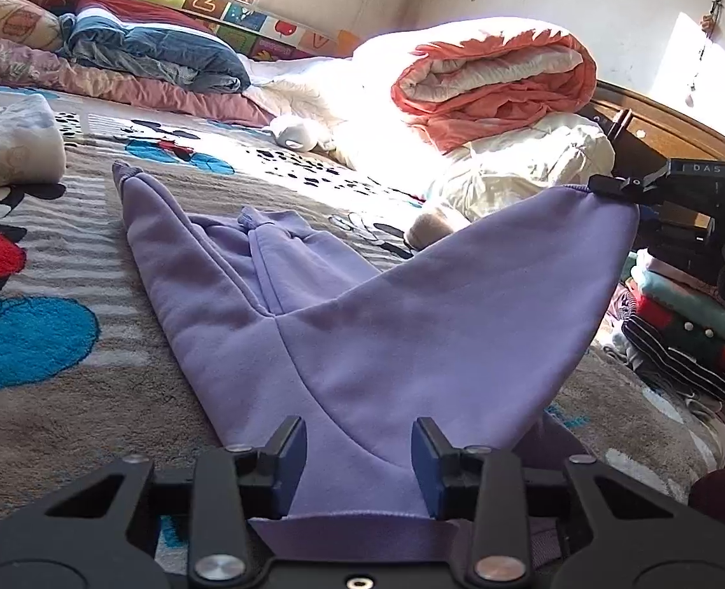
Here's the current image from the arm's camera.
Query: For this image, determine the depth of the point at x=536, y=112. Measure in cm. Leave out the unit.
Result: 102.9
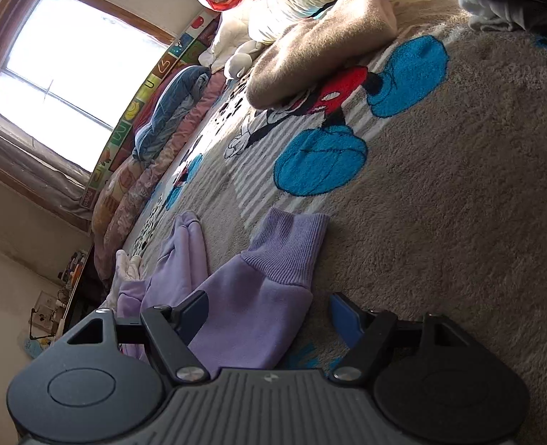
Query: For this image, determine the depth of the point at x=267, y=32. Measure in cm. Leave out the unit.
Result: 71.9
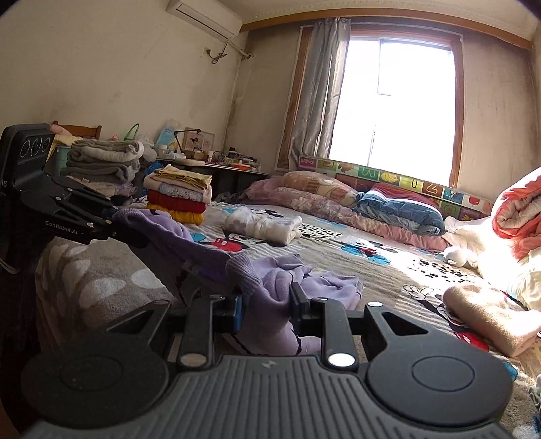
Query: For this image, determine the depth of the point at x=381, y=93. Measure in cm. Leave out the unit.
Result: 170.4
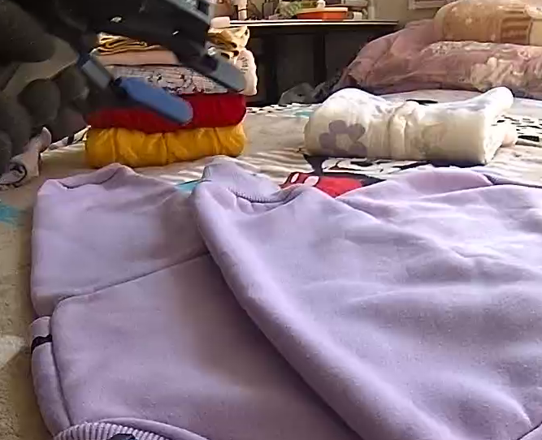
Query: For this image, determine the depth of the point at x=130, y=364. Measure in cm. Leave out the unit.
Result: 25.0
